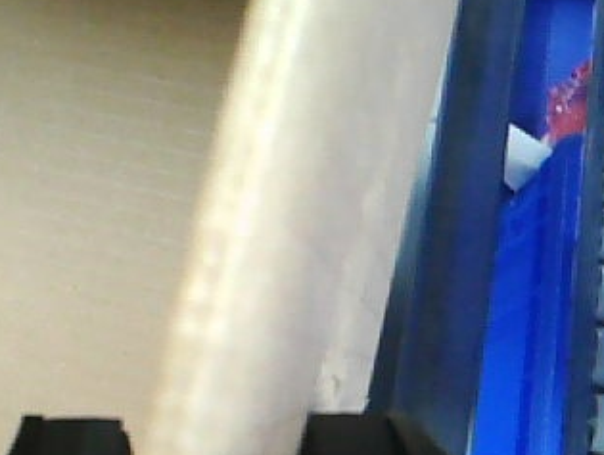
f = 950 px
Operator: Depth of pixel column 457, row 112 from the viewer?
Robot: Approximately 44.6 centimeters.
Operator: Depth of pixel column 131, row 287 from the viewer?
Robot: Approximately 31.5 centimeters.
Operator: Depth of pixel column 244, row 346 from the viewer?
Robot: Approximately 7.6 centimeters.
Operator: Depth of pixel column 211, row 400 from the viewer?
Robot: Approximately 7.3 centimeters.
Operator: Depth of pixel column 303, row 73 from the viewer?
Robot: Approximately 8.0 centimeters.
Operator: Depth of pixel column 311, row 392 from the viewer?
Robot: Approximately 10.9 centimeters.
